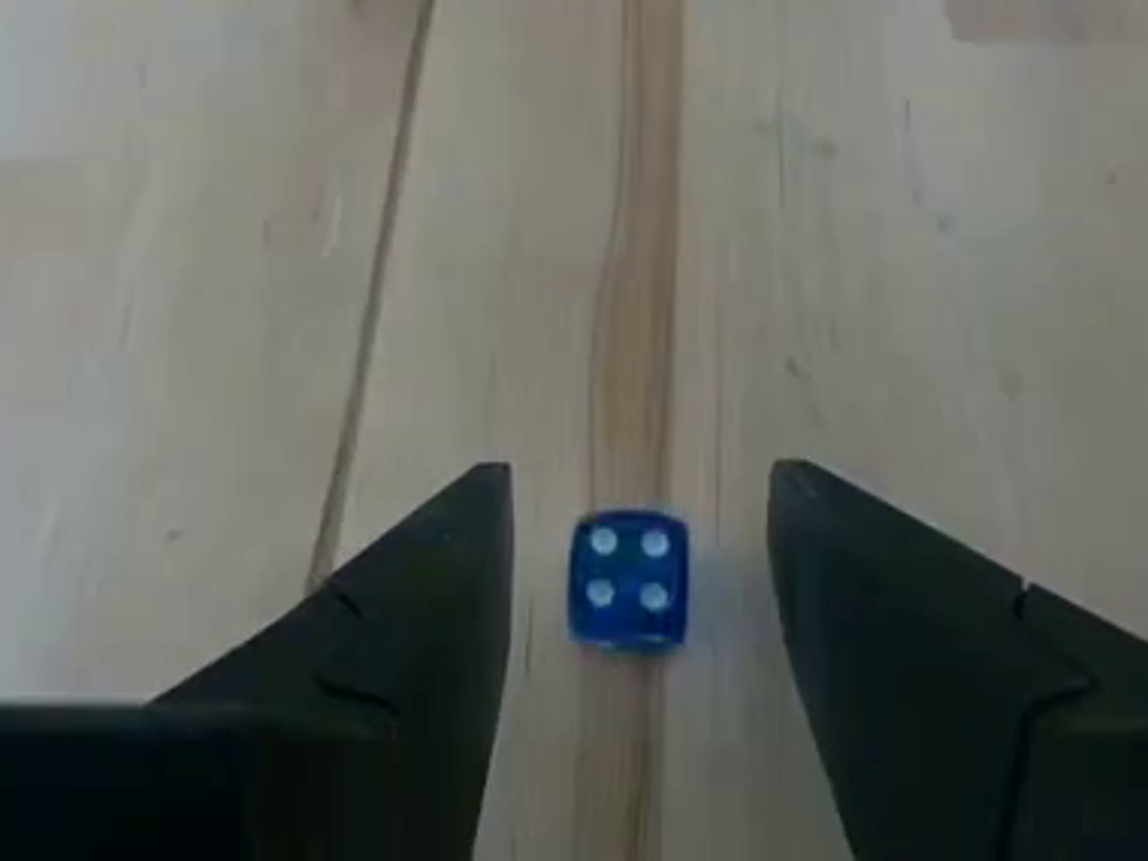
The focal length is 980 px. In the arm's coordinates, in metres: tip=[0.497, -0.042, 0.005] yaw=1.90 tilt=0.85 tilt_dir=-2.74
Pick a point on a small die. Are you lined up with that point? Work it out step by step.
Small die: at (632, 581)
Where the gripper would land if lowered vertically: (649, 523)
Error right in the picture ≈ -0.002 m
Error up in the picture ≈ -0.007 m
Picture right, in the arm's axes = (cos(yaw), sin(yaw)) = (cos(1.90), sin(1.90)) = (-0.323, 0.946)
Picture up, in the arm's axes = (-sin(yaw), cos(yaw)) = (-0.946, -0.323)
Move = error right × picture right + error up × picture up = -0.002 × (-0.323, 0.946) + (-0.007) × (-0.946, -0.323) = (0.007, 0.000) m
Goal = tip + move = (0.497, -0.042) + (0.007, 0.000) = (0.504, -0.042) m
Length of the move = √(0.007² + 0.000²) = 0.007 m
Lined up (within 0.02 m)? 0.007 < 0.02, so yes
